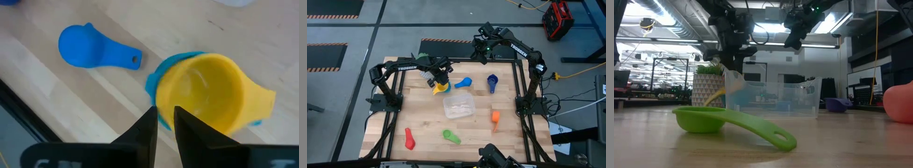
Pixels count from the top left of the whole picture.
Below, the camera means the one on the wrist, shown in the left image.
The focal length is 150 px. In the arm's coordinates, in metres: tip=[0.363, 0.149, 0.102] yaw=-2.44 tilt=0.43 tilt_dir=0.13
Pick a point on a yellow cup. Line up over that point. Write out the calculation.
Yellow cup: at (205, 91)
Going straight down, the gripper lands at: (186, 90)
Offset right in the picture ≈ 0.026 m
Offset up in the picture ≈ 0.008 m
Picture right, in the arm's axes = (cos(yaw), sin(yaw)) = (cos(-2.44), sin(-2.44)) = (-0.764, -0.645)
Picture up, in the arm's axes = (-sin(yaw), cos(yaw)) = (0.645, -0.764)
Move = offset right * picture right + offset up * picture up = 0.026 * (-0.764, -0.645) + 0.008 * (0.645, -0.764) = (-0.015, -0.023) m
Goal = tip + move = (0.363, 0.149) + (-0.015, -0.023) = (0.348, 0.126) m
Distance to move = sqrt((-0.015)^2 + (-0.023)^2) = 0.027 m
Lined up already (within 0.02 m)? 0.027 >= 0.02, so no
